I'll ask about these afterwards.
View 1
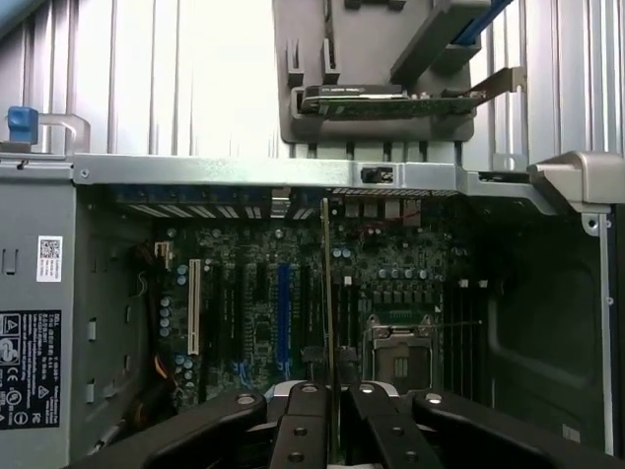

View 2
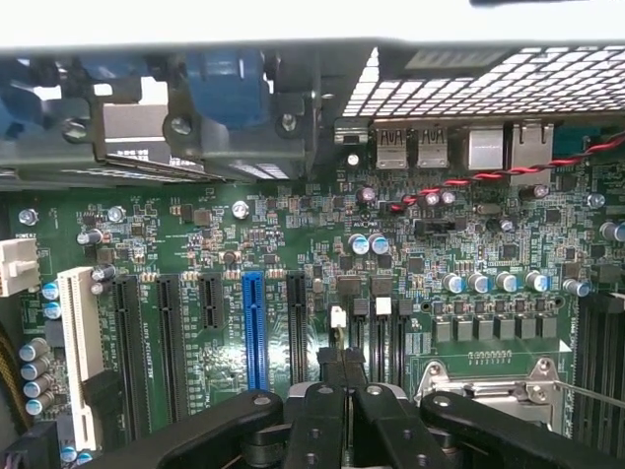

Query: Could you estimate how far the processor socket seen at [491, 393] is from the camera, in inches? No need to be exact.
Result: 8 inches
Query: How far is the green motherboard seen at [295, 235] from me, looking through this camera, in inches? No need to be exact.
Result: 7 inches
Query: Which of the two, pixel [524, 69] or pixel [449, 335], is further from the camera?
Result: Pixel [449, 335]
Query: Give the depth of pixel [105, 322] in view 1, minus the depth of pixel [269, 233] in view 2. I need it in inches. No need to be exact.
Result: 3 inches
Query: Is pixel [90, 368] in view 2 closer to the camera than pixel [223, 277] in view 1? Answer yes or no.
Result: Yes
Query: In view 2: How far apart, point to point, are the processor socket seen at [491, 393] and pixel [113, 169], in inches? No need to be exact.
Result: 8 inches
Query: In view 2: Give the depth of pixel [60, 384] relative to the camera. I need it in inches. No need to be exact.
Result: 8 inches
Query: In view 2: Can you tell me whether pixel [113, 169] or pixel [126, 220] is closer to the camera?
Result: Pixel [113, 169]
